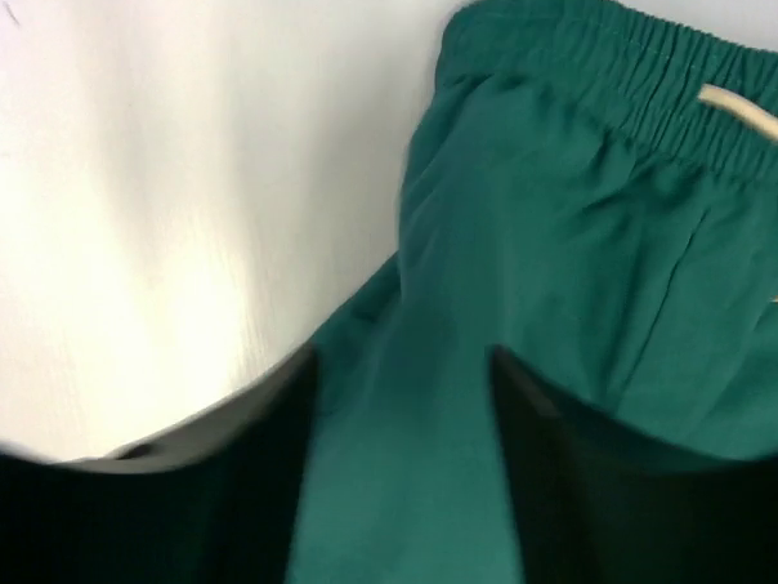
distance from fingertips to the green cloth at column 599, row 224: 11.9 centimetres
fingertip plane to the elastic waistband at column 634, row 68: 12.0 centimetres
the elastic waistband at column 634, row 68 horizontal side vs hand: Right
